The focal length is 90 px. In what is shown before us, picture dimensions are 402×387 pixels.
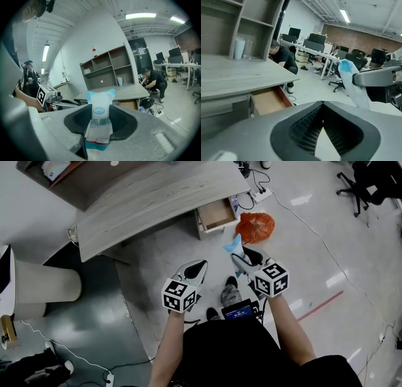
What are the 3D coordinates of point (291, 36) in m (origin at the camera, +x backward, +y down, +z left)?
(-3.203, -1.618, 0.428)

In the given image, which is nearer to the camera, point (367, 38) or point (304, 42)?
point (304, 42)

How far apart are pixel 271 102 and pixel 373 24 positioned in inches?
199.37

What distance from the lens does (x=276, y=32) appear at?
3.523 metres

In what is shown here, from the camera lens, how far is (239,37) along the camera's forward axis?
582 millimetres

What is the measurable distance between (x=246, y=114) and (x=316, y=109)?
519 mm

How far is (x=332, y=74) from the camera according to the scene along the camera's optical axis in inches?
132.28

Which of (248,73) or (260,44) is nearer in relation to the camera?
(248,73)

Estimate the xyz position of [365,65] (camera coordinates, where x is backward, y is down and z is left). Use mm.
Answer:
(-1707, -292, -1419)

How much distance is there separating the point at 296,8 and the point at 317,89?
12.394 feet

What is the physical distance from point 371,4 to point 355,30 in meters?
2.143

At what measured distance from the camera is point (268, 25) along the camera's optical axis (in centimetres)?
58.1

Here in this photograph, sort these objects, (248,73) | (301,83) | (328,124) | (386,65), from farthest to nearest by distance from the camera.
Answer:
(301,83)
(248,73)
(386,65)
(328,124)

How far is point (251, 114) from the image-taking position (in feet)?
1.628

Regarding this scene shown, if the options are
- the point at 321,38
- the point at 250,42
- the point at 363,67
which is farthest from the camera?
the point at 321,38

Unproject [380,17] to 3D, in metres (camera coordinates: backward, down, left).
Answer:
(-2.127, -2.372, -3.045)

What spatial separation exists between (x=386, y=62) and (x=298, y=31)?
11.345 feet

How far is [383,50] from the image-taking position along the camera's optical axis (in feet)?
10.325

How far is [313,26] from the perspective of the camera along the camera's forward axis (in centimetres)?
458.0

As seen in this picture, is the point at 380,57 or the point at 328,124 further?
the point at 380,57

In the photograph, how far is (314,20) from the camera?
14.352ft

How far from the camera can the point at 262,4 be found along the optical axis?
0.548 meters

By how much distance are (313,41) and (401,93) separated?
289.9 cm
